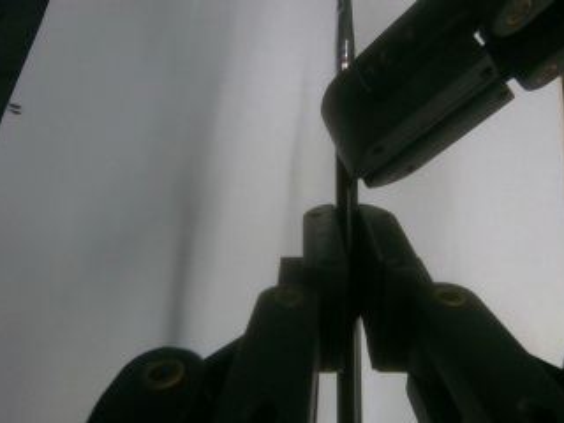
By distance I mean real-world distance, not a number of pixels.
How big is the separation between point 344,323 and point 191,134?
98mm

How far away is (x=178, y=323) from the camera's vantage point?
13.5 cm

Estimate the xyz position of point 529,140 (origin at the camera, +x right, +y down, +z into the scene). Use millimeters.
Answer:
(248, -71, 364)

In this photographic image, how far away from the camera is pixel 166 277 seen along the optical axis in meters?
0.135

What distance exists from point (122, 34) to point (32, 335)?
0.100m

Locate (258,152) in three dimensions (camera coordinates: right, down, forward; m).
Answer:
(-0.010, -0.025, 0.164)

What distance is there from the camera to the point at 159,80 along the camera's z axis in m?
0.142

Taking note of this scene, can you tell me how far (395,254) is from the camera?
3.06 inches

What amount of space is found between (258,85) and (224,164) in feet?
0.136

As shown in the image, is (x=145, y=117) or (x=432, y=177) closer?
(x=145, y=117)

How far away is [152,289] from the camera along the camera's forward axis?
13.1cm

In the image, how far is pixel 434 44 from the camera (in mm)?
74

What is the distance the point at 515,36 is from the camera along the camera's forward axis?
82 millimetres

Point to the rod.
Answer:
[342, 36]

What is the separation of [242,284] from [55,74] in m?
0.094

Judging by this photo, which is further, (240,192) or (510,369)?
(240,192)

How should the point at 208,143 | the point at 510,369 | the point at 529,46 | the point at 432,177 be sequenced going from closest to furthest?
1. the point at 510,369
2. the point at 529,46
3. the point at 208,143
4. the point at 432,177

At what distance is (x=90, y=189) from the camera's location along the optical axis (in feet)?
0.408
